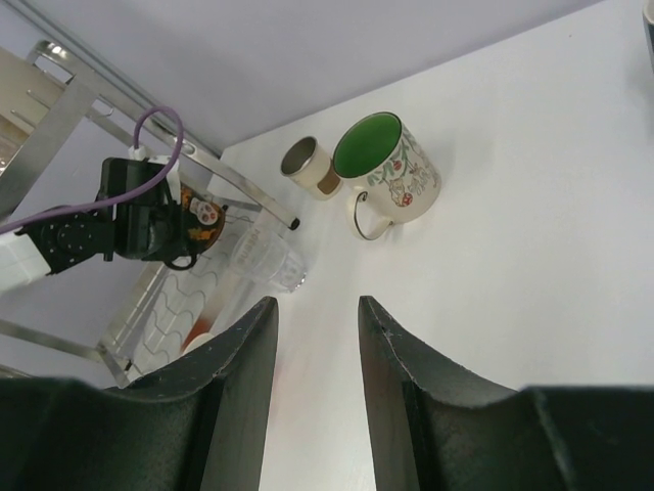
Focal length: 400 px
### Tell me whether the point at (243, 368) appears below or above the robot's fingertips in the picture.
Below.

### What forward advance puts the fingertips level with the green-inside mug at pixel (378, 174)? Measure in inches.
11.1 in.

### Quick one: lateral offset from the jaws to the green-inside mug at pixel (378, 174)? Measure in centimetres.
6.4 cm right.

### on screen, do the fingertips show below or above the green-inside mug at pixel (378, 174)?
Below.

